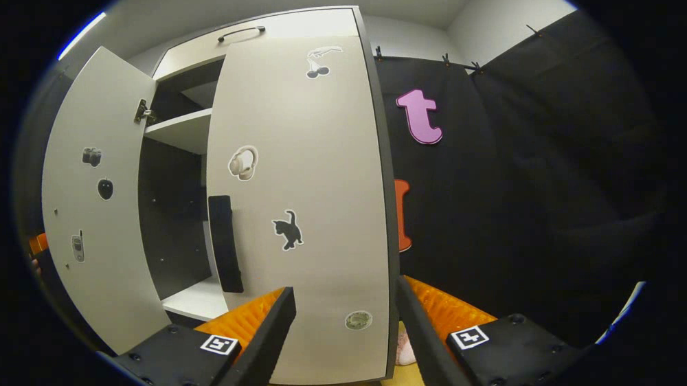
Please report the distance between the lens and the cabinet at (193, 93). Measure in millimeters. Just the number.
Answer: 434
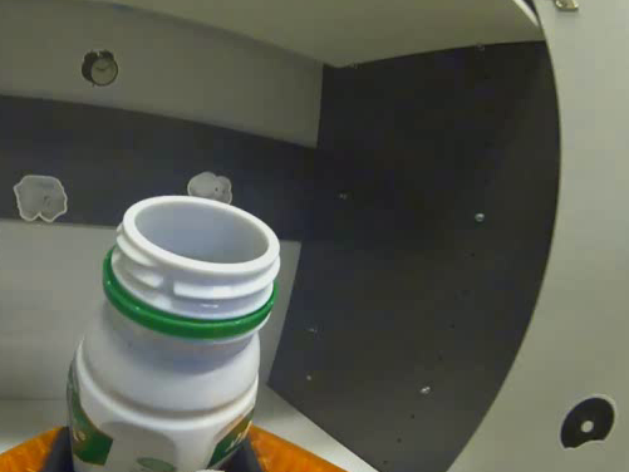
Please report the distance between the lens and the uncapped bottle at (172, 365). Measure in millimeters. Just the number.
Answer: 74
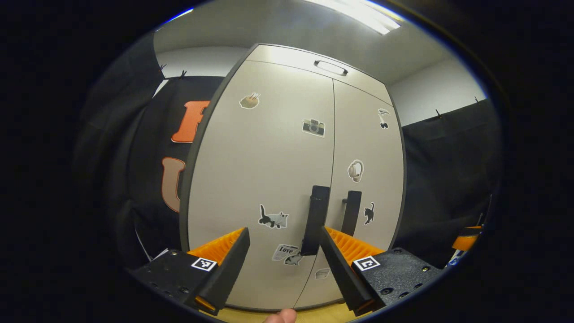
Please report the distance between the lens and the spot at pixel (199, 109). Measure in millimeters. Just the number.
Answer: 688
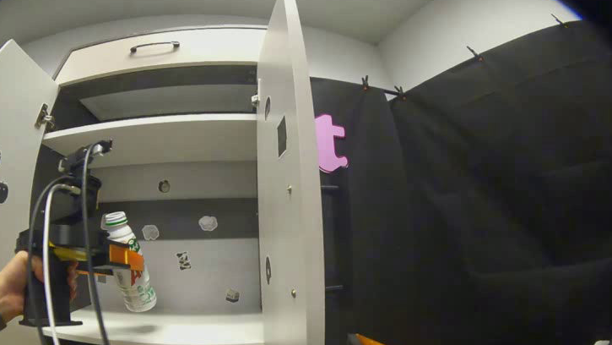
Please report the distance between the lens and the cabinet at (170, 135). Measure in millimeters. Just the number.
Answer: 492
